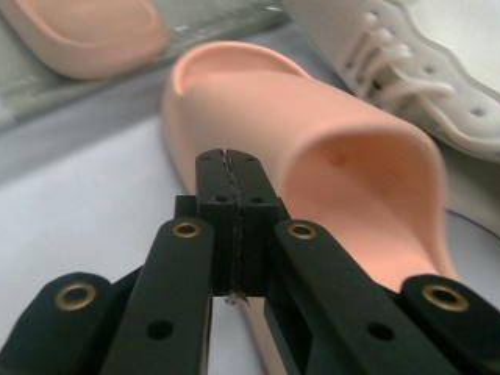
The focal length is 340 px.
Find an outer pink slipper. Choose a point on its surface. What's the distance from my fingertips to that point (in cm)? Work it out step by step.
Where the fingertips would meet: pixel (216, 172), depth ≈ 10.8 cm
Outer pink slipper: pixel (94, 38), depth ≈ 20.5 cm
Ahead = object depth − fingertip depth = 20.5 − 10.8 = 9.7 cm
Right of the fingertips ≈ -7.0 cm
Down from the fingertips ≈ -8.6 cm
Total distance = √(ahead² + right² + down²) = √(9.7² + (-7.0)² + (-8.6)²) = 14.7 cm
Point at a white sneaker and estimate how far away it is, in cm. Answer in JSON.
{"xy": [430, 58], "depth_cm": 16.5}
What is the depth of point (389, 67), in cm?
18.1
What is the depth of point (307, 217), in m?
0.170
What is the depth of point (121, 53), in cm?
20.8
